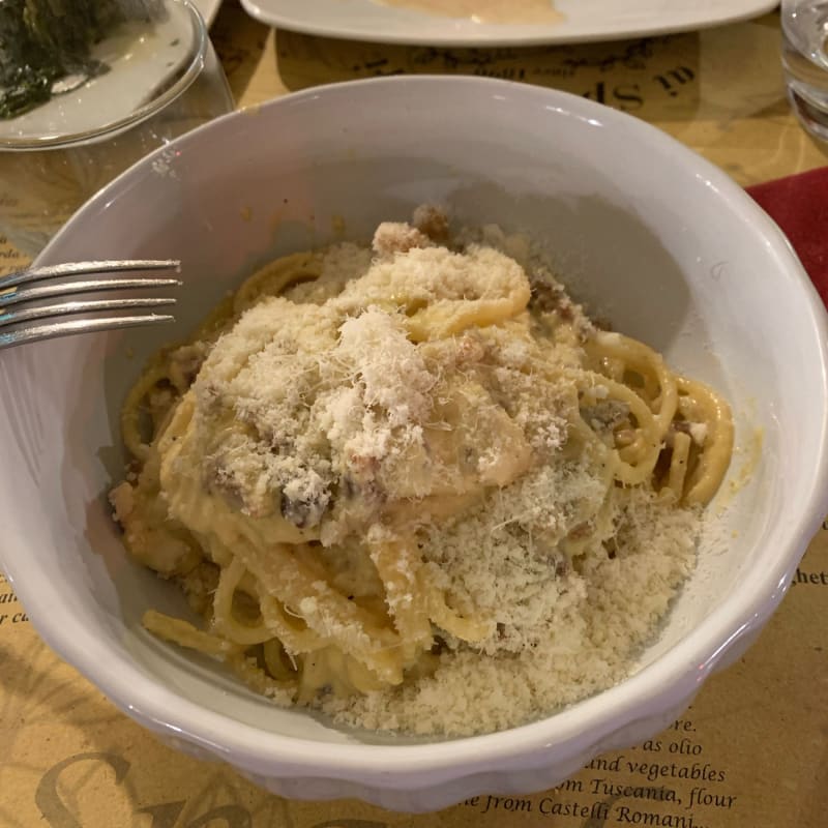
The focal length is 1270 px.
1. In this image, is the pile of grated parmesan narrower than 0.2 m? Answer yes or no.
yes
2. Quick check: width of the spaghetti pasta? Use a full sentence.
The width across the spaghetti pasta works out to 0.129 m.
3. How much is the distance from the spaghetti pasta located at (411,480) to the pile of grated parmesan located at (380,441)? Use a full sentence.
Going straight from the spaghetti pasta located at (411,480) to the pile of grated parmesan located at (380,441) covers 0.011 m.
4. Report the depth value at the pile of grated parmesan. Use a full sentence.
The pile of grated parmesan lies at roughly 0.257 m from the camera.
